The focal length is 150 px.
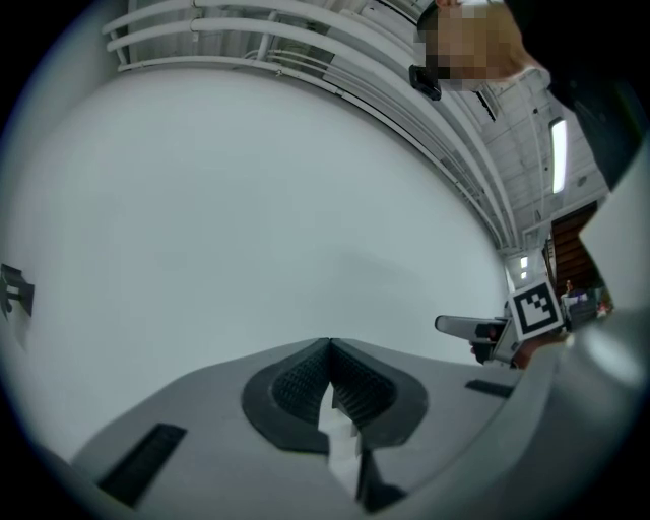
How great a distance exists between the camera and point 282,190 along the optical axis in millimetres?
395

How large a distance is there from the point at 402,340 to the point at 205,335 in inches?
20.01

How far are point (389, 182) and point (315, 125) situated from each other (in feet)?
1.42

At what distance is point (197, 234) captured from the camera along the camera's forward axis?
0.28m

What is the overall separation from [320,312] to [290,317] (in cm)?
6.8

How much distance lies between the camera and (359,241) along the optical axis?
445mm

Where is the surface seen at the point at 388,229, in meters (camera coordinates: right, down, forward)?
(0.226, -0.108, 0.523)

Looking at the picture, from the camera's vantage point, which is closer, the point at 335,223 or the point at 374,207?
the point at 335,223

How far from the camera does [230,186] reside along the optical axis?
0.34 m

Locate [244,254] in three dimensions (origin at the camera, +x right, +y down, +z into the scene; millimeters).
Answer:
(-175, -10, 307)

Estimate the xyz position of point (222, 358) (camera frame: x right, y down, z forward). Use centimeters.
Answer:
(-19.6, 19.0, 23.1)

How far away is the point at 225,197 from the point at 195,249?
0.482 ft

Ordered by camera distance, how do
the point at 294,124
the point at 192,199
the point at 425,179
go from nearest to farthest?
the point at 192,199 → the point at 294,124 → the point at 425,179

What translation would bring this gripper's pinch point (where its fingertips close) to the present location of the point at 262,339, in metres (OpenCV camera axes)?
(-0.133, 0.107, 0.162)

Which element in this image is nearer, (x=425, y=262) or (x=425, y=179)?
(x=425, y=262)

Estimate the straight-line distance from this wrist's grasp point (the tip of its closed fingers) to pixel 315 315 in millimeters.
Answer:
233

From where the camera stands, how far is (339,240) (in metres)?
0.42

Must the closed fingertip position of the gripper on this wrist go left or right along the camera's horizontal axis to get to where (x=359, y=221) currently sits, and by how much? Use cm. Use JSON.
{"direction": "right", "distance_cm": 9.8}

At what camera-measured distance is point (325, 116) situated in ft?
2.07

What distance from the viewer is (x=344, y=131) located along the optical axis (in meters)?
0.64

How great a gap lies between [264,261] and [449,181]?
5.991 feet

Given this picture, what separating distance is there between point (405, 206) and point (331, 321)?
0.59 meters

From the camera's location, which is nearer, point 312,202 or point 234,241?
point 234,241

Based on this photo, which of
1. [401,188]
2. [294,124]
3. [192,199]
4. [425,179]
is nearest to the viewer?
[192,199]

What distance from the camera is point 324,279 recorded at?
0.36 meters

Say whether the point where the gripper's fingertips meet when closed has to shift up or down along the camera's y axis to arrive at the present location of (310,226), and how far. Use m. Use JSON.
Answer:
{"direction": "up", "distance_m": 0.137}

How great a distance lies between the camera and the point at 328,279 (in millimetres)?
368
